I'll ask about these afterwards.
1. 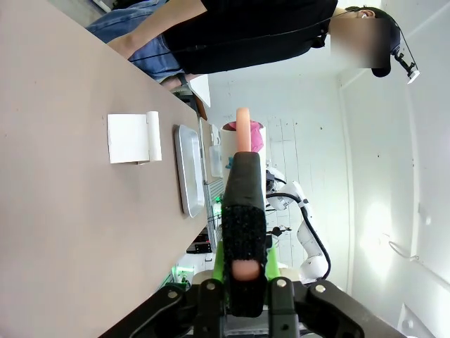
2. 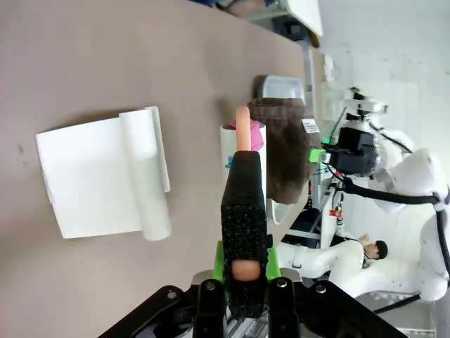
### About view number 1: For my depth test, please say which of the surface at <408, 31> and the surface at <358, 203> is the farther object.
The surface at <358, 203>

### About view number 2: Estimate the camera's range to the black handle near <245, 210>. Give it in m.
About 0.10 m

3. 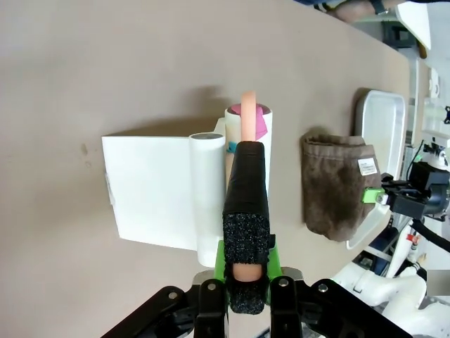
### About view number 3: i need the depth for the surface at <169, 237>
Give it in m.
About 0.22 m

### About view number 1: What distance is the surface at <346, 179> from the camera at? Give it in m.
About 3.51 m

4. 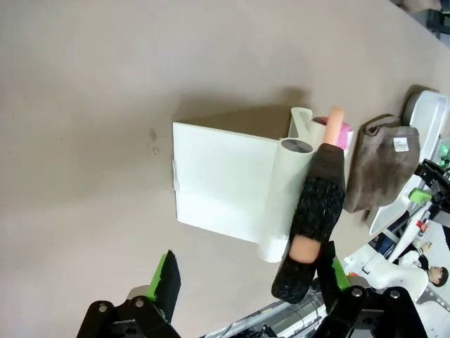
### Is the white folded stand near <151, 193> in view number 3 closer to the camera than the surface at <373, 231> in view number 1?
Yes

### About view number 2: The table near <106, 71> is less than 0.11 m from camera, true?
No

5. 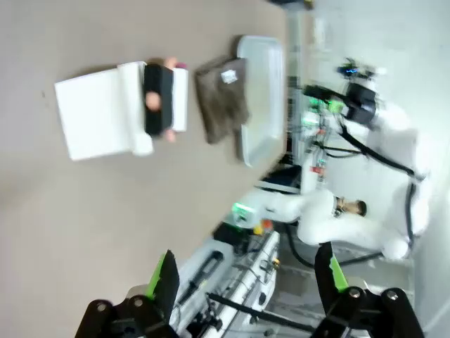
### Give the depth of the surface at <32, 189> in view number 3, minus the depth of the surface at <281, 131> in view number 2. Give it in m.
-0.20 m

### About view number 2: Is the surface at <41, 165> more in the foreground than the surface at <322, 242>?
Yes

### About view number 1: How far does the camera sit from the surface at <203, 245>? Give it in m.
About 2.32 m

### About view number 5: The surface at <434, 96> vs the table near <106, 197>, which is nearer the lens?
The table near <106, 197>

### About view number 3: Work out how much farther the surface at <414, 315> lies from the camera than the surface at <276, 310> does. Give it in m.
About 0.46 m

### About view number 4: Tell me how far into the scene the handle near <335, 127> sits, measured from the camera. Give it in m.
About 0.19 m

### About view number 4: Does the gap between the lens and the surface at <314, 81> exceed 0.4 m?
No

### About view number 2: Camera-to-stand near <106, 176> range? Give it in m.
About 0.20 m

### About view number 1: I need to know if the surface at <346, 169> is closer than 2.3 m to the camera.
No

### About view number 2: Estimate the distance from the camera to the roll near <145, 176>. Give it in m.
About 0.19 m

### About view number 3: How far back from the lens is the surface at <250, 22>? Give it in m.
About 0.26 m

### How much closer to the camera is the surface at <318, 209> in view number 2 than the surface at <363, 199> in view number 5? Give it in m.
1.36 m

